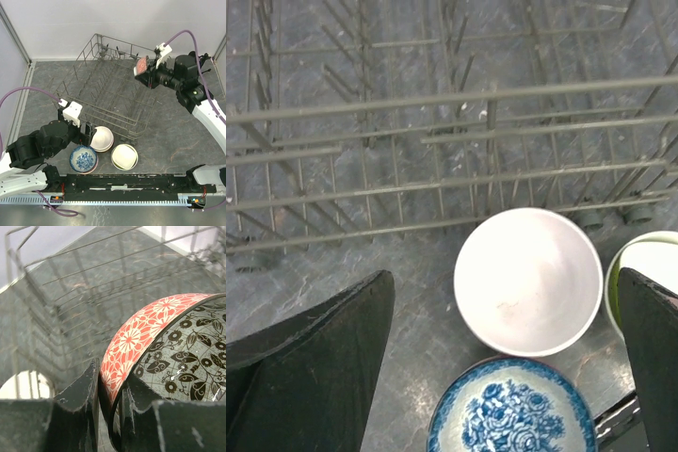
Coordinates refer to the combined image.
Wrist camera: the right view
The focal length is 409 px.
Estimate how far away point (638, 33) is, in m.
0.510
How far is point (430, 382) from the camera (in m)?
0.379
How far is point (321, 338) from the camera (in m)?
0.091
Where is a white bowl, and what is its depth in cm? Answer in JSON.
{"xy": [527, 282], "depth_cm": 34.6}
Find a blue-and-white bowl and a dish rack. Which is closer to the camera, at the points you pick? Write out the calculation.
Blue-and-white bowl: at (510, 416), depth ≈ 32.8 cm
Dish rack: at (481, 94), depth ≈ 19.5 cm
Comparison: 19.5 < 32.8
Answer: dish rack
